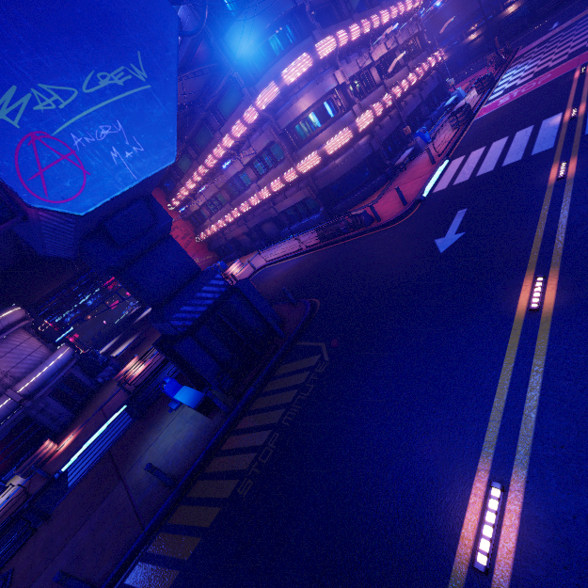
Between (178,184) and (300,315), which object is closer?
(300,315)

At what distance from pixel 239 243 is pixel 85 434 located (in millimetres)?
22203

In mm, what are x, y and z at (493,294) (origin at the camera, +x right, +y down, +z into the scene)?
(5158, 0, 7793)

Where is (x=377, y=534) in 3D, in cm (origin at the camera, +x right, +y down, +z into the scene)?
(144, 414, 514)

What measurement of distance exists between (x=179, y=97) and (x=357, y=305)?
19.3 meters

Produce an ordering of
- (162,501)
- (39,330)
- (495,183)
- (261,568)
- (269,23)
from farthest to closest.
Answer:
(39,330) > (269,23) > (495,183) > (162,501) > (261,568)

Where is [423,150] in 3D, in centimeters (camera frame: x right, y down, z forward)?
(956, -1060, 2227)

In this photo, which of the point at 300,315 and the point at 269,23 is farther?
the point at 269,23

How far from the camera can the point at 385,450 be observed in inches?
246

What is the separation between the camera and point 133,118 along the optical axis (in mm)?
8532

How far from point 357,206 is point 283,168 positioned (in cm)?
624

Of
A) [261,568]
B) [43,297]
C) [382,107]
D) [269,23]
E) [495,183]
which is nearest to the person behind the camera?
[261,568]

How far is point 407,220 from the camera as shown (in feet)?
48.4

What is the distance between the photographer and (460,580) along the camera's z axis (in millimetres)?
4121

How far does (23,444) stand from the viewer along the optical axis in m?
21.7

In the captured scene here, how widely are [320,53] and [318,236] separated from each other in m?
10.7

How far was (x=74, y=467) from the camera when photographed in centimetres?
1604

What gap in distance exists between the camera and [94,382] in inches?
1049

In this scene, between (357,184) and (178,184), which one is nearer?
(357,184)

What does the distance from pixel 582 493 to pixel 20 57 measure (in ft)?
44.7

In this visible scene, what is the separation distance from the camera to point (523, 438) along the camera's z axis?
4.96 m

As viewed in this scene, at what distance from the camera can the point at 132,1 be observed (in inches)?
349

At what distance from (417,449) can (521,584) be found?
224cm
